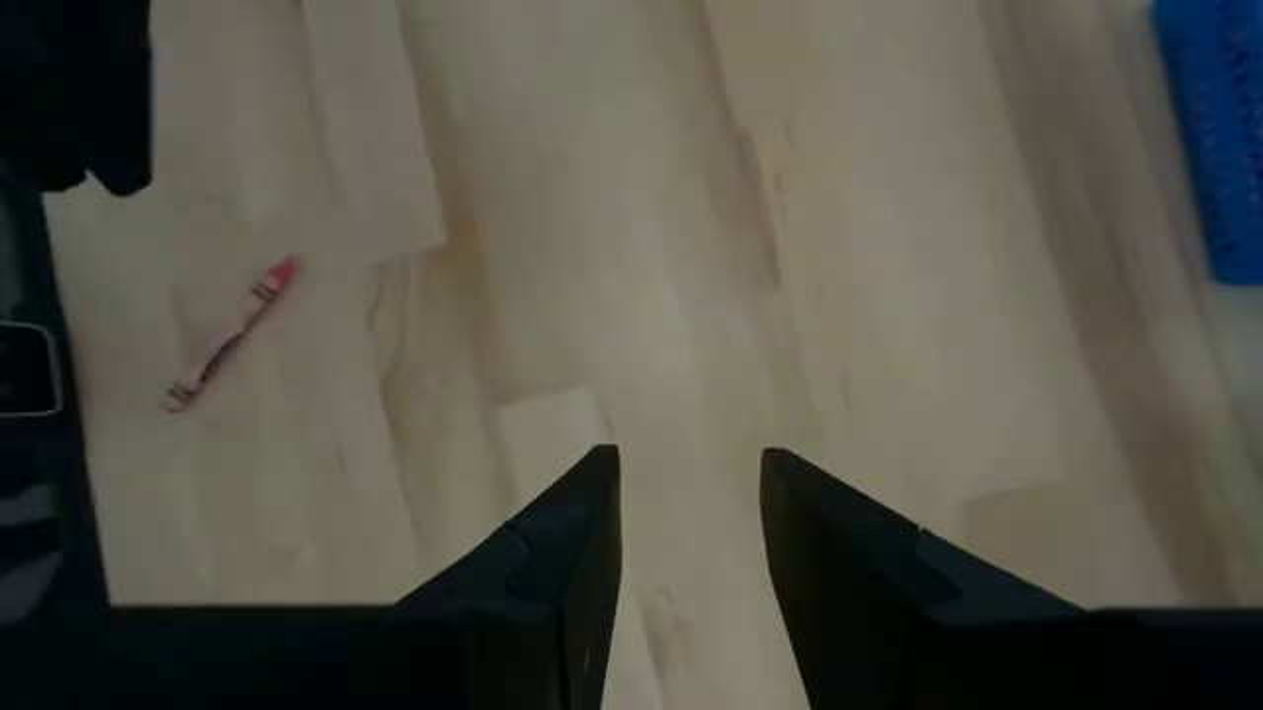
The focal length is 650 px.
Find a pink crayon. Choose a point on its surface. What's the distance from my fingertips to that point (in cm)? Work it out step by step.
Where the fingertips would meet: pixel (698, 469), depth ≈ 10.9 cm
Pink crayon: pixel (269, 286), depth ≈ 29.7 cm
Forward = object depth - fingertip depth = 29.7 - 10.9 = 18.8 cm
Right of the fingertips ≈ -18.0 cm
Down from the fingertips ≈ -5.2 cm
Distance = √(forward² + right² + down²) = √(18.8² + (-18.0)² + (-5.2)²) = 26.5 cm
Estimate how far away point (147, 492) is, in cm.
29.9
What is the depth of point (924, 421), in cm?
26.8
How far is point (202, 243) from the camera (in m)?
0.305
